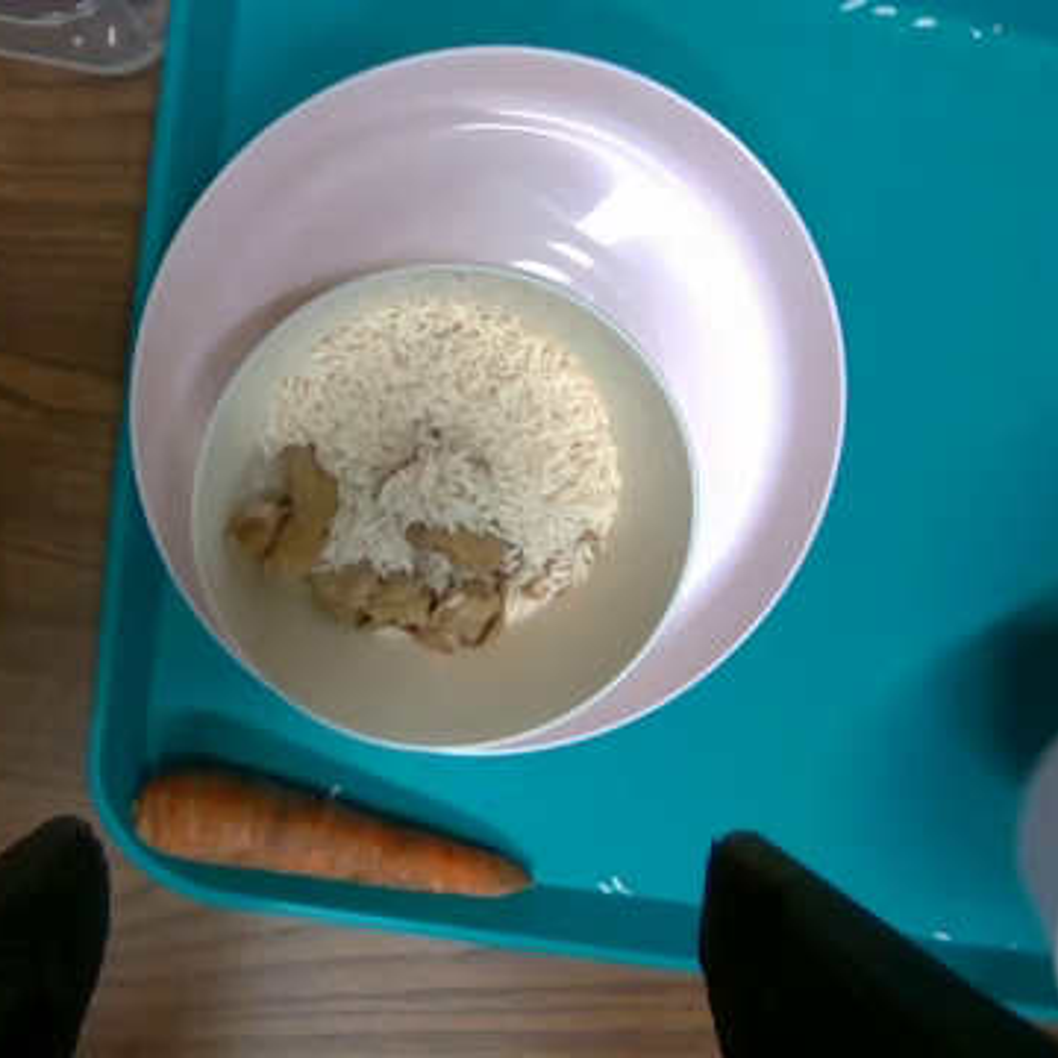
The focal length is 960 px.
If the camera swivels sideways, in which direction, right or left, does the carrot get centred before it is lost?
Answer:
left
Suppose a sheet of paper hides the photo's right half. Would most of the carrot be hidden?
Answer:
no
